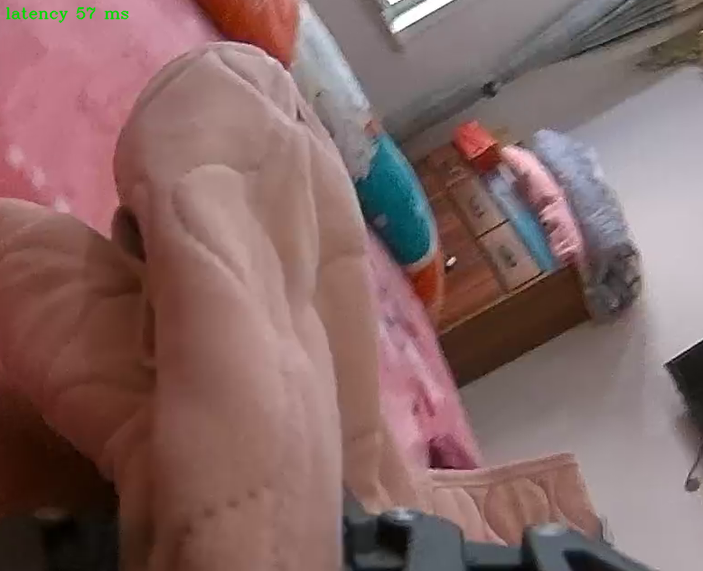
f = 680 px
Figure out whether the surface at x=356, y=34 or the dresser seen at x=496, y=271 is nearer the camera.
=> dresser seen at x=496, y=271
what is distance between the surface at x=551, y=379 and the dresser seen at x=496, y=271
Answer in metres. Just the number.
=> 0.38
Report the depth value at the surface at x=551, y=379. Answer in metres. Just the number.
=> 2.08
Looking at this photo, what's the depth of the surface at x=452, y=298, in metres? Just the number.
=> 2.11
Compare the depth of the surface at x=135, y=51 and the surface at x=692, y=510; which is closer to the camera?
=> surface at x=135, y=51
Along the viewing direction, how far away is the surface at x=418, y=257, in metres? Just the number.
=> 1.34
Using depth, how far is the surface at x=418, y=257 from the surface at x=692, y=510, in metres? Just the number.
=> 1.05
